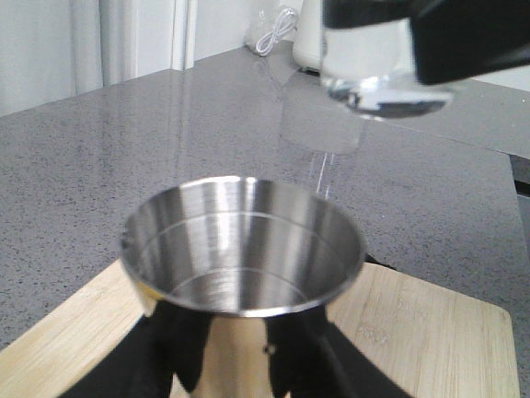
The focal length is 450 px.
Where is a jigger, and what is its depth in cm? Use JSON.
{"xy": [236, 262], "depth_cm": 11.3}
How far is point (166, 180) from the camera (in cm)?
49.8
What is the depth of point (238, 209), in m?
0.108
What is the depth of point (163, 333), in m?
0.084
